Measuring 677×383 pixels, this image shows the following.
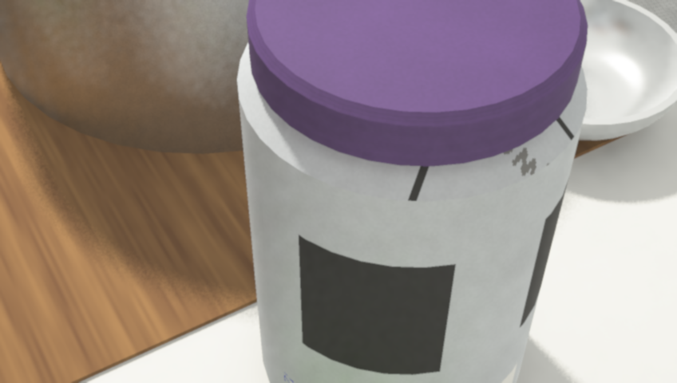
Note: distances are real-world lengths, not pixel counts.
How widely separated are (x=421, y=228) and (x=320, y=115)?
0.110 feet

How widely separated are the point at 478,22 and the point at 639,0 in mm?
1891

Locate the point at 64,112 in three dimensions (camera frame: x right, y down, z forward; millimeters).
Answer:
(-106, -30, 378)

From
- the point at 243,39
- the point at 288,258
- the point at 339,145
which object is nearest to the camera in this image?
the point at 339,145

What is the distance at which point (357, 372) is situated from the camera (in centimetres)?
25.1

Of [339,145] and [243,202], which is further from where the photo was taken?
[243,202]

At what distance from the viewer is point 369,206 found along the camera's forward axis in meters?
0.205

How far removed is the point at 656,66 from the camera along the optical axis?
0.391m

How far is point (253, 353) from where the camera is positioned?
1.028 ft

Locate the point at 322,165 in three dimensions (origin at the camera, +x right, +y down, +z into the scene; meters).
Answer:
(-0.003, -0.005, 0.206)

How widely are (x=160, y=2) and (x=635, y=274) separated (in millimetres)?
186

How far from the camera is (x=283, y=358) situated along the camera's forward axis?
0.890 ft

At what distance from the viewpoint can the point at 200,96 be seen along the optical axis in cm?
35.1

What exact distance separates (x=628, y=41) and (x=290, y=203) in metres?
0.235

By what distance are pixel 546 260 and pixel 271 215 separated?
2.92 inches

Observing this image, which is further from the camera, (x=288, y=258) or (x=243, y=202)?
(x=243, y=202)

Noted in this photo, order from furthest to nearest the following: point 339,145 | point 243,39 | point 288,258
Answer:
point 243,39 → point 288,258 → point 339,145

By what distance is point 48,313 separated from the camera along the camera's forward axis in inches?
12.64

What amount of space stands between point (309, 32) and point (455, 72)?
33mm

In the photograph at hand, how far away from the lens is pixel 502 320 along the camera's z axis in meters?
0.246

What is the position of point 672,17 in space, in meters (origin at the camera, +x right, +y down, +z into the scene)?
(0.664, -0.345, 1.936)

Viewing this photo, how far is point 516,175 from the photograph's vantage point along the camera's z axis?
0.206 m

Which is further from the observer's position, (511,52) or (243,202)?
(243,202)
